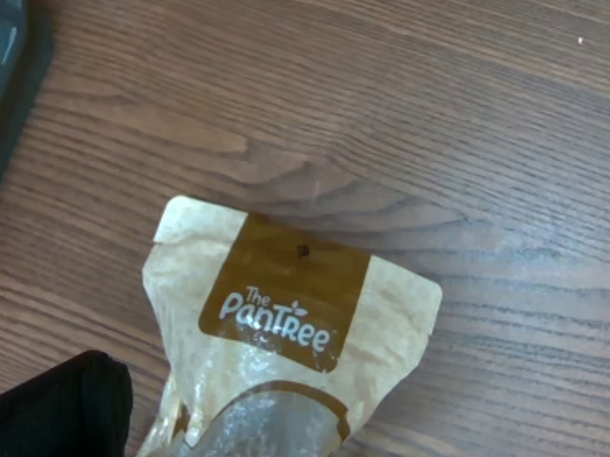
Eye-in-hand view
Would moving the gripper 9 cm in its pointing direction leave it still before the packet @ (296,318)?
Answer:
yes
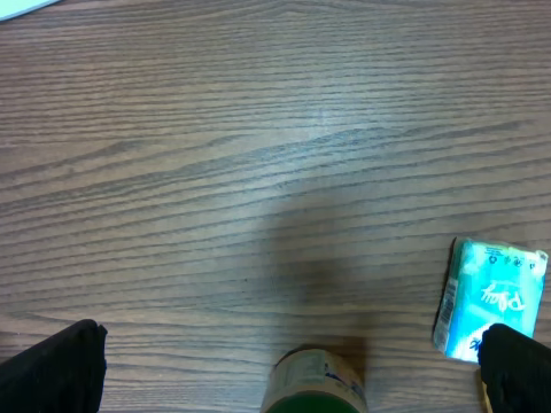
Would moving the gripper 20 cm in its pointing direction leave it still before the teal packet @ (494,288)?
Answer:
no
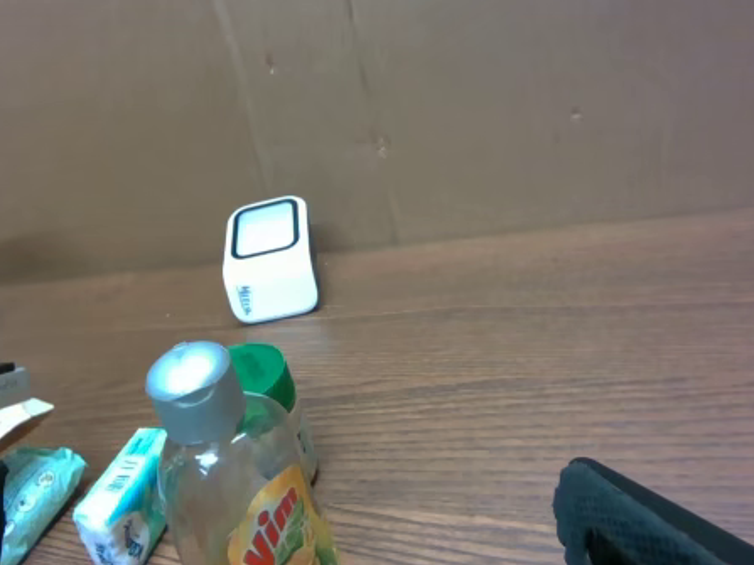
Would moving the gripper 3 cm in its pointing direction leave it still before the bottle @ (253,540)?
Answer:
yes
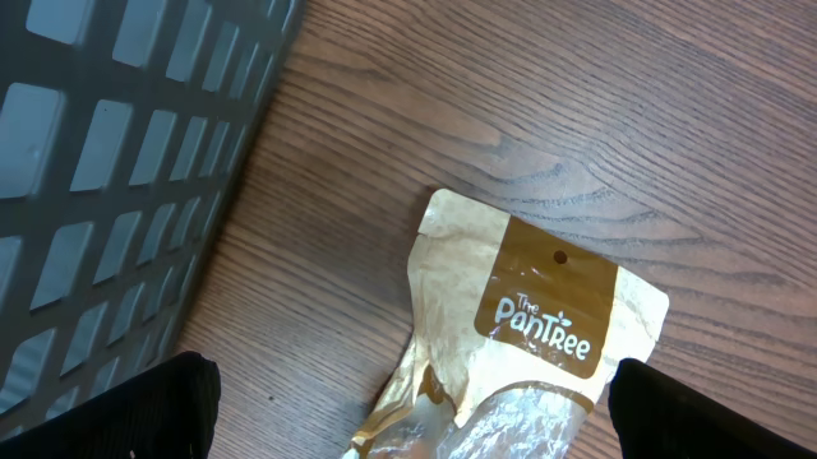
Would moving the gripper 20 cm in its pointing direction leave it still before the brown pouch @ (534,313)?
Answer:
no
